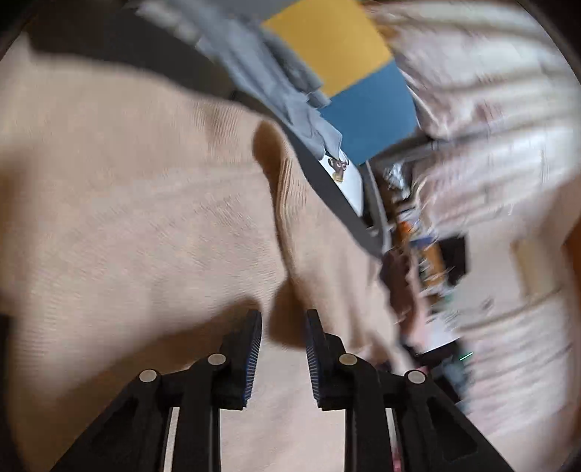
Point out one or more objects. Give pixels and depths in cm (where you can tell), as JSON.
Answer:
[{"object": "beige knit sweater", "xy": [139, 218], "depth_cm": 9.1}, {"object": "folded ridge", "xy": [292, 196]}]

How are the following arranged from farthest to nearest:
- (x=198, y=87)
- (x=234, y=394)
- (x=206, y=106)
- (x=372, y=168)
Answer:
(x=372, y=168)
(x=198, y=87)
(x=206, y=106)
(x=234, y=394)

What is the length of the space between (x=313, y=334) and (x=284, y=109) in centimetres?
56.9

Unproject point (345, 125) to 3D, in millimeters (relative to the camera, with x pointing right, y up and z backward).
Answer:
(224, 450, -834)

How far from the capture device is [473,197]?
4.338ft

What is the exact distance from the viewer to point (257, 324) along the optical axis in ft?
0.334

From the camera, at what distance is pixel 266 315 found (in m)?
0.143

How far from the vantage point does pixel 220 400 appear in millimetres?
58

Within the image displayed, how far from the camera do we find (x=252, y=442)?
95mm

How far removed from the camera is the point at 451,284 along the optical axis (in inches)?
85.50

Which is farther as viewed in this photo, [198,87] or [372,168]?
[372,168]

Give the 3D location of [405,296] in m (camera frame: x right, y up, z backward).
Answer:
(0.286, -0.145, -0.503)

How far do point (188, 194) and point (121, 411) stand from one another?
0.111 meters

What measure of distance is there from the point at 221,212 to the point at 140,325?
8.1 centimetres

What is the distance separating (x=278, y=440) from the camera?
0.362 ft

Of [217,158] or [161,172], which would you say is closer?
[161,172]

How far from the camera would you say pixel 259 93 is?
47.7 centimetres

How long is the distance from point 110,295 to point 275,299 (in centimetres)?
10.7
